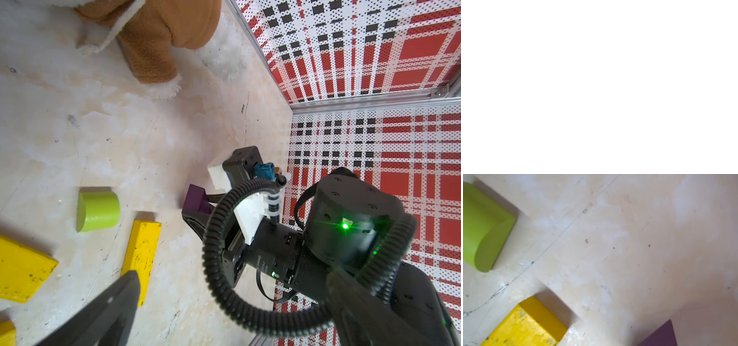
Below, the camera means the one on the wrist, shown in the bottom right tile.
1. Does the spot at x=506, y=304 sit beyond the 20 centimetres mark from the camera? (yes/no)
No
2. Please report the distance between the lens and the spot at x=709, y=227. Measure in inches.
Approximately 3.6 inches.
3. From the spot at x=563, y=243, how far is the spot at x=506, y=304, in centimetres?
Best guess: 5.2 centimetres.
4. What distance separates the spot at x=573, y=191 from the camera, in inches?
Estimated at 4.1 inches.
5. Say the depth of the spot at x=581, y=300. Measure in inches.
Its depth is about 4.3 inches.
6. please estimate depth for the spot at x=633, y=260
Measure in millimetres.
About 101 millimetres from the camera.
